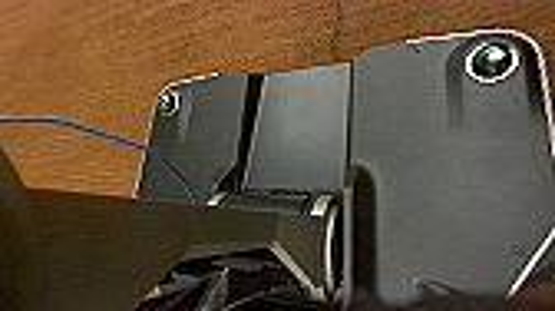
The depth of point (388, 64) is 17 inches.
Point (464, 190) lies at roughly 15 inches from the camera.
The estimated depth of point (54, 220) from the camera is 5 inches.
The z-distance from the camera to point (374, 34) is 28 inches.
